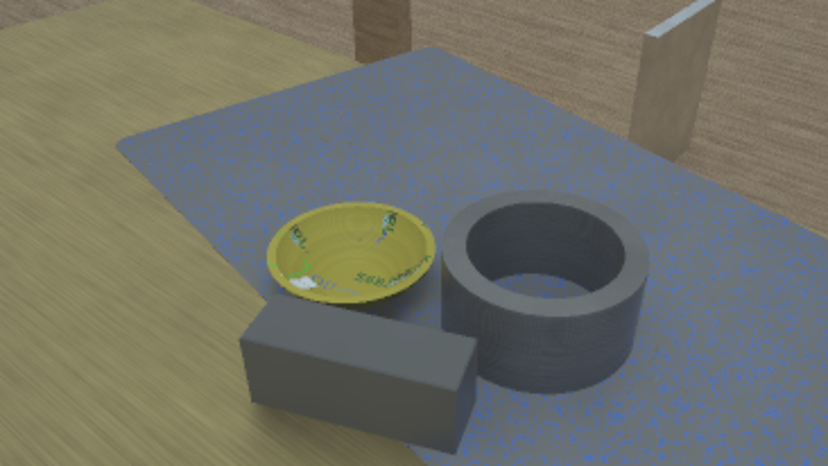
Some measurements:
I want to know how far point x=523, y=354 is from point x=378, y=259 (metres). Around 0.117 m
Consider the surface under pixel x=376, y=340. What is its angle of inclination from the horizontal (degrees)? Around 0 deg
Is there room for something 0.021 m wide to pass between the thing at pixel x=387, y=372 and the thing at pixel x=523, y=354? No
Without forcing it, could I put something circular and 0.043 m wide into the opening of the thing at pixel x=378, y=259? Yes
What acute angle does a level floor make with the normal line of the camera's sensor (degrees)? Around 36 deg
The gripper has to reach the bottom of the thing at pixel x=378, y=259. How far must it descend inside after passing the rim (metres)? Around 0.023 m
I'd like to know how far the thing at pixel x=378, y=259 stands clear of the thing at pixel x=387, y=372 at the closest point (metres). Around 0.015 m
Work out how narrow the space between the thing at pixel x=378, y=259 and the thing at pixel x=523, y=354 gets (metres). Around 0.007 m
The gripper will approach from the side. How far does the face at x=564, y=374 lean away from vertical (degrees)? Around 0 deg
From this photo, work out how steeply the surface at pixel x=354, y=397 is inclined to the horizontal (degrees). Around 90 deg
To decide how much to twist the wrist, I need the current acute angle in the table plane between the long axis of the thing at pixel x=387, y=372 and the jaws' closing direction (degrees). Around 16 deg
